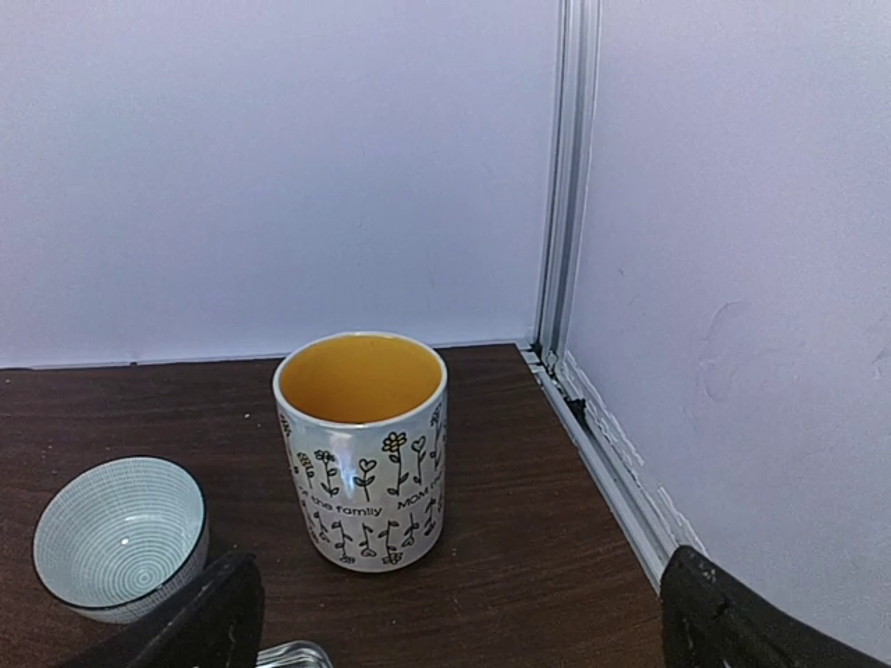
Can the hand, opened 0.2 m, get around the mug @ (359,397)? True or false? true
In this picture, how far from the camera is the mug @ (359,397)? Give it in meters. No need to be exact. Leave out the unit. 0.27
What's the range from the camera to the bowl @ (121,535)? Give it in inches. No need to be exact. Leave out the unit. 9
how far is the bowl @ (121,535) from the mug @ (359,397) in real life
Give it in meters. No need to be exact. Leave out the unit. 0.18
